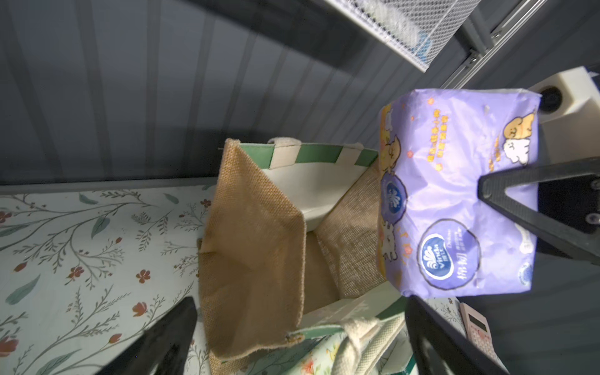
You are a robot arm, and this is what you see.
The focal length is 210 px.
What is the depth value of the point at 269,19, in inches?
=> It's 11.4 inches away.
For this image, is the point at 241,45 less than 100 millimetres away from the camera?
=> no
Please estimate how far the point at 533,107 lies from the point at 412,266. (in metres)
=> Around 0.131 metres, point to point.
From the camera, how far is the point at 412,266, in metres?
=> Maybe 0.141 metres.
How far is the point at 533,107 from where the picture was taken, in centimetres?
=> Approximately 14.3 centimetres.
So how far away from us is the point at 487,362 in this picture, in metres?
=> Its depth is about 0.060 metres.
